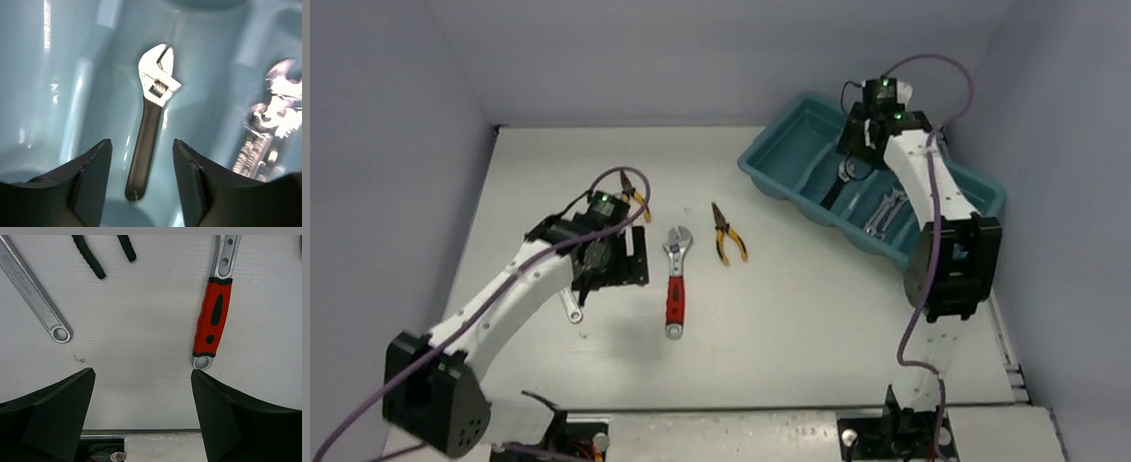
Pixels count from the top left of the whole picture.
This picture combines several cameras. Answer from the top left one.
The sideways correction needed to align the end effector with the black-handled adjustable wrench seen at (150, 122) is 1.0 cm right.
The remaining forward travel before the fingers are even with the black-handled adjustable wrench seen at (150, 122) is 5.6 cm.
